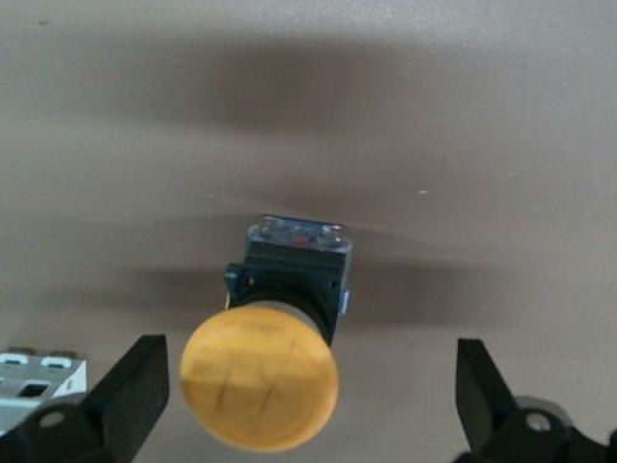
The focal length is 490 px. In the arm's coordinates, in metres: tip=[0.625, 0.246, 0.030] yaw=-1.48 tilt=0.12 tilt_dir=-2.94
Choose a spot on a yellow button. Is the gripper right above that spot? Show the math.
Yellow button: pixel (260, 373)
Spot straight below the gripper: (316, 351)
Gap right in the image ~ -0.011 m
Gap up in the image ~ 0.025 m (measured in the arm's xy plane; from this camera angle, the point appears below the landing spot)
Image right, in the arm's axes = (cos(yaw), sin(yaw)) = (cos(-1.48), sin(-1.48)) = (0.091, -0.996)
Image up, in the arm's axes = (-sin(yaw), cos(yaw)) = (0.996, 0.091)
Move = gap right * image right + gap up * image up = -0.011 * (0.091, -0.996) + 0.025 * (0.996, 0.091) = (0.024, 0.013) m
Target = tip + move = (0.625, 0.246) + (0.024, 0.013) = (0.649, 0.259) m
Distance to move = sqrt(0.024**2 + 0.013**2) = 0.027 m
Lined up (within 0.02 m)? 0.027 >= 0.02, so no
